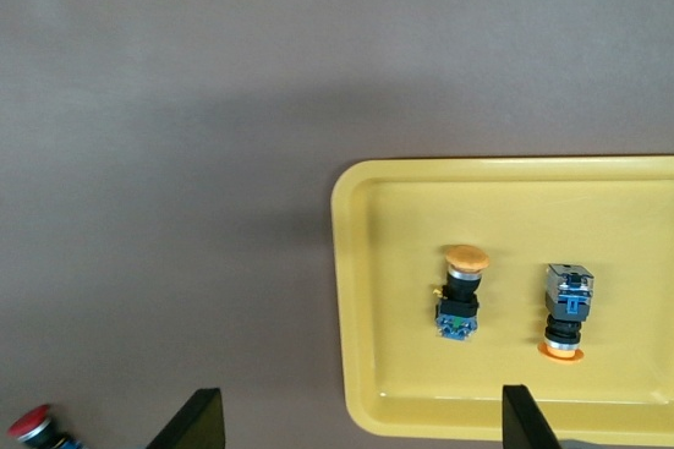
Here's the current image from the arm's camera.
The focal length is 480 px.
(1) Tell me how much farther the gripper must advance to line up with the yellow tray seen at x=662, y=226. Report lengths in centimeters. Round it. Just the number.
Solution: 23
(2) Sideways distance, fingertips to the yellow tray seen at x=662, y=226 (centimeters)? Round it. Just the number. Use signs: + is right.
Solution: 24
